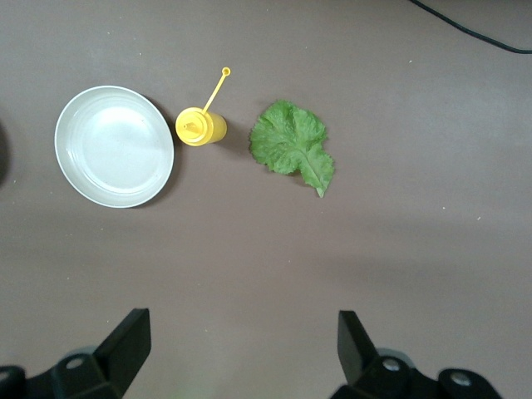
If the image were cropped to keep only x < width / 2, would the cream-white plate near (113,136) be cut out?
no
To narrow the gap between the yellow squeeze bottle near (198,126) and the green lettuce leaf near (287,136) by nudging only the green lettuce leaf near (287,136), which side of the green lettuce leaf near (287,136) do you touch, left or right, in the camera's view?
right
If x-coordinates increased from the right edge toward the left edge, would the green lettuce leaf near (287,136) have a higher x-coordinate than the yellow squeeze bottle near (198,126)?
no
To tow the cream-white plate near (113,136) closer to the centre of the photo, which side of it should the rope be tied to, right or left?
right
